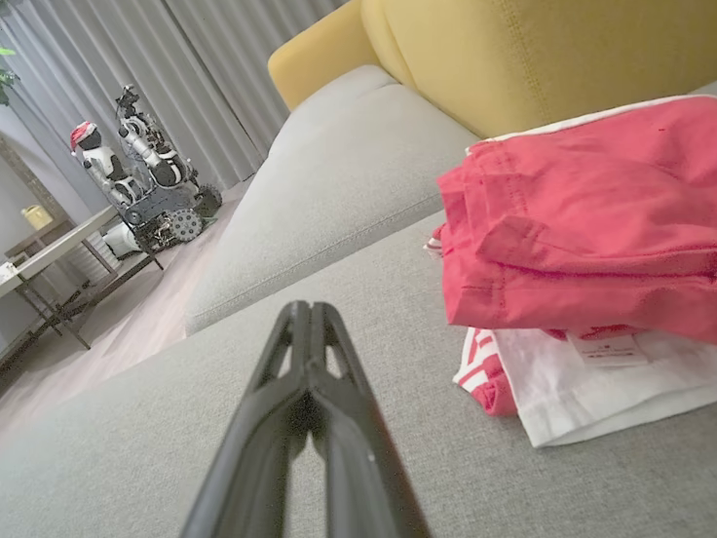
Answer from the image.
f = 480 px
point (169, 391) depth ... 17 inches
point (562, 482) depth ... 8 inches
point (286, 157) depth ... 51 inches
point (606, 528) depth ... 7 inches
